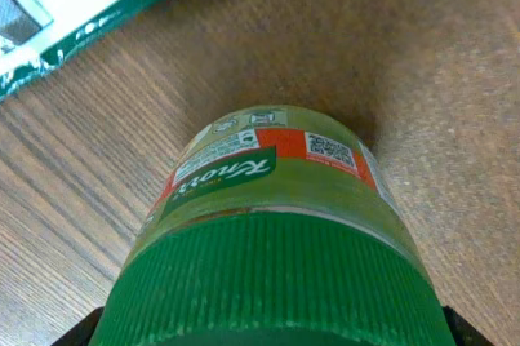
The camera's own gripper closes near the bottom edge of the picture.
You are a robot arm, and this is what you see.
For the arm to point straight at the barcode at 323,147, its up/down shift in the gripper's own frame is 3.8 cm up.
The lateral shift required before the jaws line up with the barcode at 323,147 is 1.3 cm to the right.
